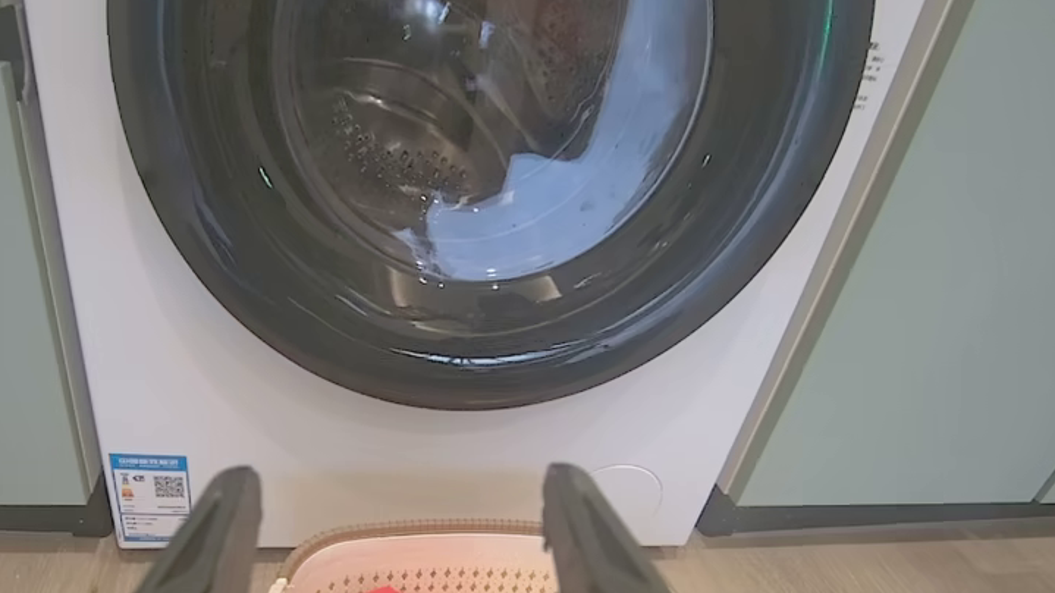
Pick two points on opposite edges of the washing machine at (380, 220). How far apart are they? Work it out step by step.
Actual size: about 58.9 cm
Opposite edges: (57, 220), (832, 220)
Size in pixels = 832 - 57 = 775 px
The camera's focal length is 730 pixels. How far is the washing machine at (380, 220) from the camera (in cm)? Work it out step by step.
Distance from the camera = focal length * actual size / size in pixels = 730 * 58.9 / 775 = 55.5 cm
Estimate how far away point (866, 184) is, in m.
0.576
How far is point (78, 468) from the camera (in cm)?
64.6
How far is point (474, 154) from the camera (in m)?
0.534
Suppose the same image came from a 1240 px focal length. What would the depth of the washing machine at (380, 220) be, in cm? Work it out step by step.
Distance from the camera = focal length * actual size / size in pixels = 1240 * 58.9 / 775 = 94.2 cm
